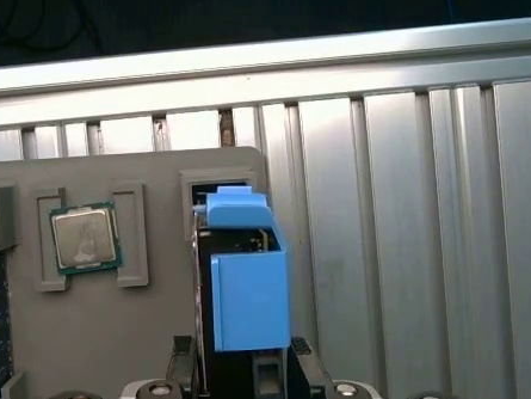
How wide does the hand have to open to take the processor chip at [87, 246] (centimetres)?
Somewhere near 4 centimetres.

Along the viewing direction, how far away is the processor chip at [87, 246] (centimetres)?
27 centimetres or so.

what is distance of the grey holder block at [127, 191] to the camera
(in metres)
Somewhere near 0.27 metres.

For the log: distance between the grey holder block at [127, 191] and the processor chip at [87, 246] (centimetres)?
Somewhere around 4 centimetres.

